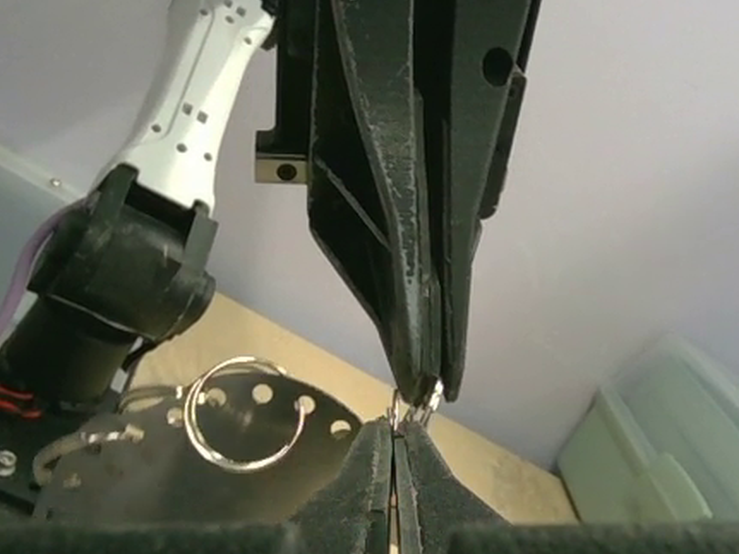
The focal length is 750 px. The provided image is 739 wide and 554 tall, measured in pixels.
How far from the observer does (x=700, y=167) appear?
766mm

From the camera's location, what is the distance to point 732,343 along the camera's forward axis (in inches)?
33.66

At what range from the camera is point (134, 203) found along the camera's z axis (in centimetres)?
41.6

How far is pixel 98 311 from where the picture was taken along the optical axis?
0.410m

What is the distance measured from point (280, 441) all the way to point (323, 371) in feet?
1.905

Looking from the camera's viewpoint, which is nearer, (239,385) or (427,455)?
(427,455)

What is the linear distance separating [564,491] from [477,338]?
0.204m

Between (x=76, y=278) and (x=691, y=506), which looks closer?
(x=76, y=278)

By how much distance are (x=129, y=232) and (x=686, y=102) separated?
58.2 cm

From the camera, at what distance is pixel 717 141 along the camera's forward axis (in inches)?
29.76

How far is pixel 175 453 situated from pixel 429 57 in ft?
0.357

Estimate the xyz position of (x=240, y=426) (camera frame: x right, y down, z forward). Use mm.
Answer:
(-27, 32, 161)

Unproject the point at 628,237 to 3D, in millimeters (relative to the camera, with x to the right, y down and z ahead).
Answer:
(281, -43, 793)

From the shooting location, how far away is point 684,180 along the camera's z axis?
77.1cm

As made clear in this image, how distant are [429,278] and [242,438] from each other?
5.5 centimetres

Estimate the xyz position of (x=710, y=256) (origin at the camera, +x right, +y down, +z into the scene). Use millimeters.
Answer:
(380, -23, 809)

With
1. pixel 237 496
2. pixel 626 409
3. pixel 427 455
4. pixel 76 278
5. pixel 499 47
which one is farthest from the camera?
pixel 626 409

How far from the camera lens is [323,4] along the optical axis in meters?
0.181

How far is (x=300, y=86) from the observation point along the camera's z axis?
0.724 ft

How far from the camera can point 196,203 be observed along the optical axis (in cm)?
43.8

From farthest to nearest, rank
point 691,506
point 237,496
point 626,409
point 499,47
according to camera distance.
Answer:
point 626,409
point 691,506
point 499,47
point 237,496

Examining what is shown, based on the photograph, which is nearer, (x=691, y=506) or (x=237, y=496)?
(x=237, y=496)

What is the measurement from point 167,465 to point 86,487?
0.71 inches
